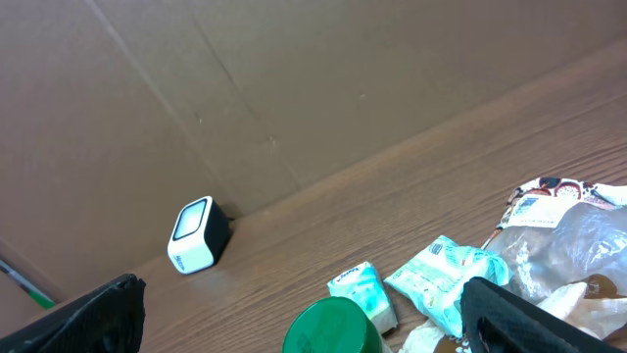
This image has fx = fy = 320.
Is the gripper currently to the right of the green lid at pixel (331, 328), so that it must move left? Nope
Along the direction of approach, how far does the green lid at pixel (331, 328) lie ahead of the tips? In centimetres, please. Around 8 cm
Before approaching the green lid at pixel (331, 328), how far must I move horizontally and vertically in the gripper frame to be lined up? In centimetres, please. Right: 1 cm; down: 11 cm
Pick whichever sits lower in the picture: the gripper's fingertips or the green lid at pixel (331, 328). The green lid at pixel (331, 328)
